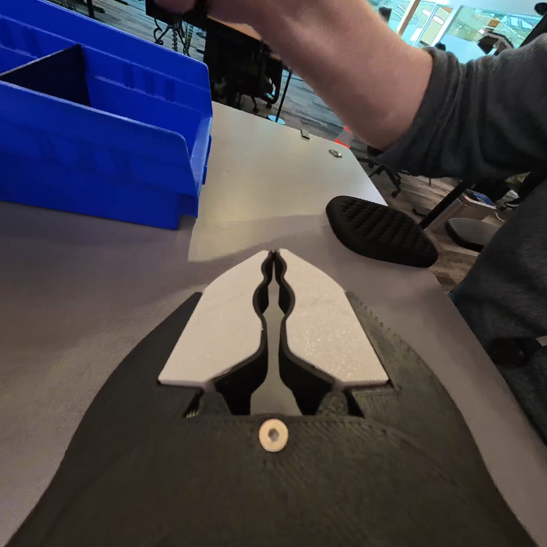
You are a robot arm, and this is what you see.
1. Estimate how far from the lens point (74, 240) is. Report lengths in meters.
The camera is 0.201 meters from point (74, 240).
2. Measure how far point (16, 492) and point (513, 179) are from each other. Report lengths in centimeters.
533.7 centimeters or so.
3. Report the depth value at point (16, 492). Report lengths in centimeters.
11.2 centimeters.
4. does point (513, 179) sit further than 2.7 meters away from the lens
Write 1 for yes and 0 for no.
1
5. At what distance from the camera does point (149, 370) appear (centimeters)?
It's 6.6 centimeters away.
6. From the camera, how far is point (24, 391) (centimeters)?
That's 13.4 centimeters.
